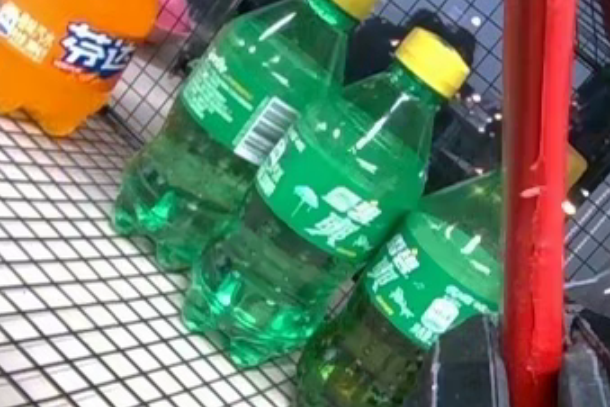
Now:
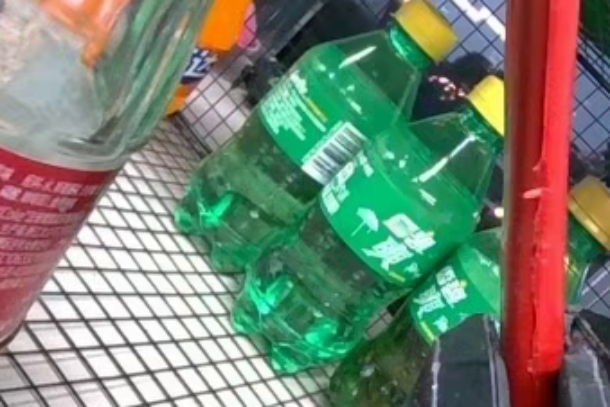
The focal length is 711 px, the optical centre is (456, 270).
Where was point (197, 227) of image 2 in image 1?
[137, 227]
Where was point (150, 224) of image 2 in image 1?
[85, 230]
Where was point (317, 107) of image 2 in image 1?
[240, 84]
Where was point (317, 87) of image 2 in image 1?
[238, 63]
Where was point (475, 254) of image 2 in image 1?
[425, 219]
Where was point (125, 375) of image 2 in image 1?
[65, 394]
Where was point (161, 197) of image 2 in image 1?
[95, 200]
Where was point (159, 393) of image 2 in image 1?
out of view
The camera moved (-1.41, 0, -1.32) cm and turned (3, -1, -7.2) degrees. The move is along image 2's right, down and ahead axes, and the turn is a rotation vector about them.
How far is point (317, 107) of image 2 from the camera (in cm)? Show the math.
In image 1: (240, 84)
Lens distortion: small
Corrected for the turn = (240, 84) rotated by (-3, 1, 7.2) degrees = (278, 100)
Shift in x = 278 - 317 = -39 px
Pixels from centre = 278 - 456 = -178 px
Depth = (focal length × move right - pixels from centre × move ahead) / shift = (711 × (-1.41) - (-178) × (-1.32)) / (-39) = (-1002.51 - 234.96) / (-39) = -1237.47 / (-39) = 31.7 cm
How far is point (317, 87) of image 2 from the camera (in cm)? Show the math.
In image 1: (238, 63)
Lens distortion: small
Corrected for the turn = (238, 63) rotated by (-3, 1, 7.2) degrees = (279, 79)
Shift in x = 279 - 317 = -38 px
Pixels from centre = 279 - 456 = -177 px
Depth = (focal length × move right - pixels from centre × move ahead) / shift = (711 × (-1.41) - (-177) × (-1.32)) / (-38) = (-1002.51 - 233.64) / (-38) = -1236.15 / (-38) = 32.5 cm
